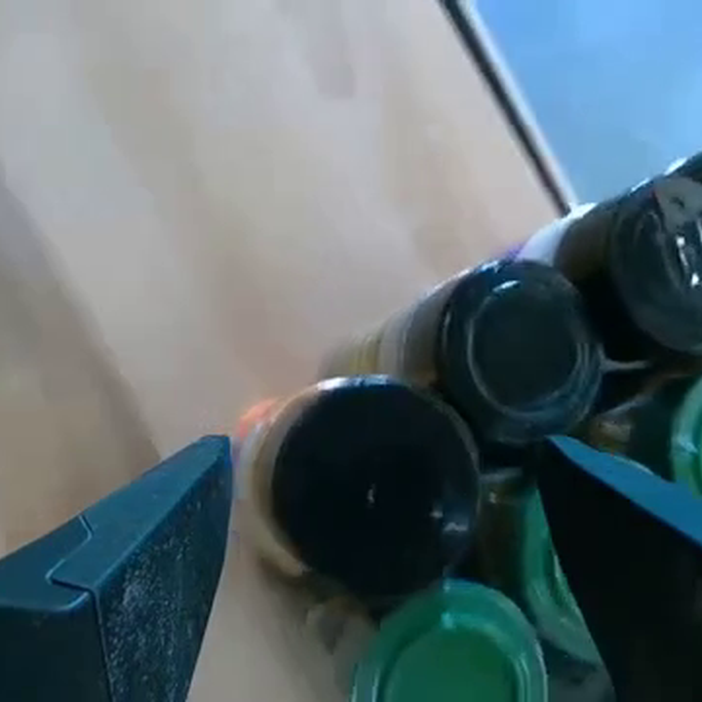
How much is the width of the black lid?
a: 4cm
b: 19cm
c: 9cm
a
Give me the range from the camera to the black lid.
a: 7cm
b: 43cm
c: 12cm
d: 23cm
c
